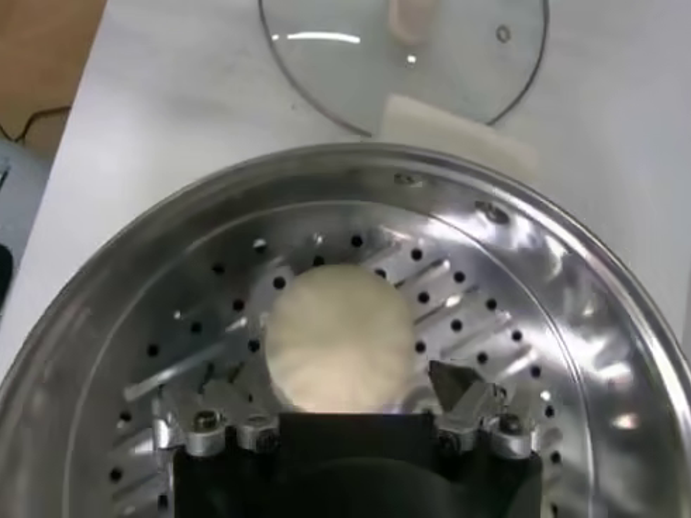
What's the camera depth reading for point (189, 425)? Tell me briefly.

The scene depth at point (189, 425) is 5.7 inches.

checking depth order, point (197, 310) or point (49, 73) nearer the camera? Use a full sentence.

Of point (197, 310) and point (49, 73), the lower depth value goes to point (197, 310).

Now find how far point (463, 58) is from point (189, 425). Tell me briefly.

From point (189, 425) to point (463, 58) it is 17.6 inches.

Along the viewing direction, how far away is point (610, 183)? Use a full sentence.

In this image, the depth of point (610, 183) is roughly 19.6 inches.

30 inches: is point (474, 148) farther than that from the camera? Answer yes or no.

no

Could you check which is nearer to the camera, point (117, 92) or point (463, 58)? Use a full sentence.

Between point (117, 92) and point (463, 58), the lens is nearest to point (117, 92).

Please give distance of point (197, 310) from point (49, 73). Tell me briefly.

The estimated distance from point (49, 73) to point (197, 310) is 43.6 inches.

